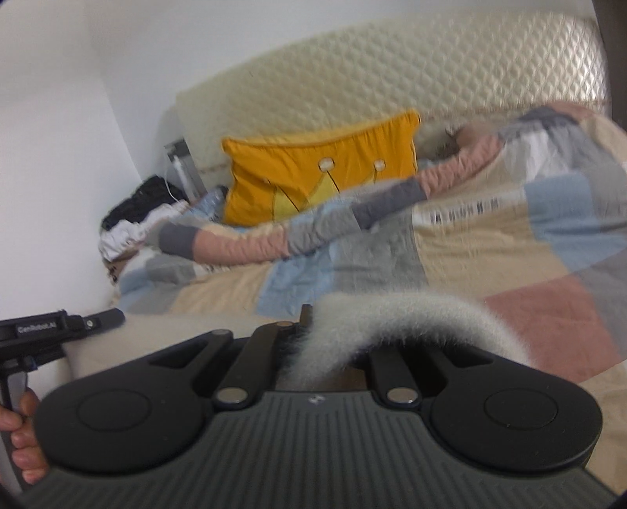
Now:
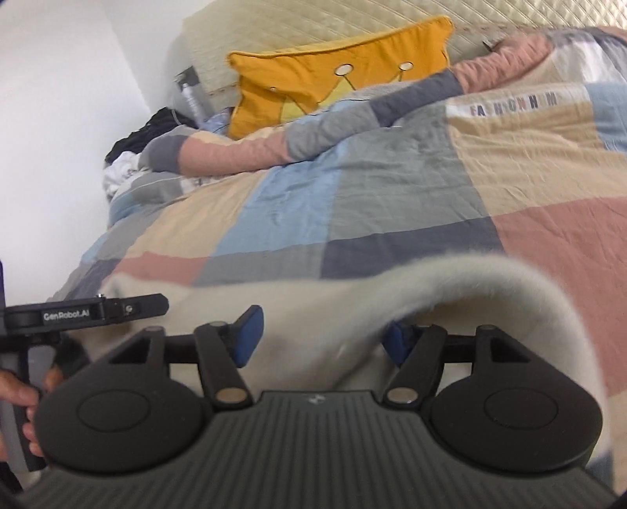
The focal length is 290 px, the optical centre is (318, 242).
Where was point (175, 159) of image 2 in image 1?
[190, 248]
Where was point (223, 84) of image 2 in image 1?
[214, 163]
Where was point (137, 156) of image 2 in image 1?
[134, 225]
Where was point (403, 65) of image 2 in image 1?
[377, 164]
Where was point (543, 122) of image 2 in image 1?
[486, 222]
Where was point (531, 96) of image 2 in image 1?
[478, 203]
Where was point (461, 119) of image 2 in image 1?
[423, 227]
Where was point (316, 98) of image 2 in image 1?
[304, 192]
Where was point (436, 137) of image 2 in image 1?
[404, 242]
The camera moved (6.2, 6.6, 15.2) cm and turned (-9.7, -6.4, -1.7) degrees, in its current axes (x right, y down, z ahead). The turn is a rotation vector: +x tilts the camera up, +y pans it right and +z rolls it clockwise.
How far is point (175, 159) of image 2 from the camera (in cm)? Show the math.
In image 1: (190, 248)
Lens distortion: too large to triangulate
Estimated depth: about 56.2 cm
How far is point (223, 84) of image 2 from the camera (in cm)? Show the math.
In image 1: (214, 163)
Lens distortion: too large to triangulate
Estimated depth: about 91.9 cm
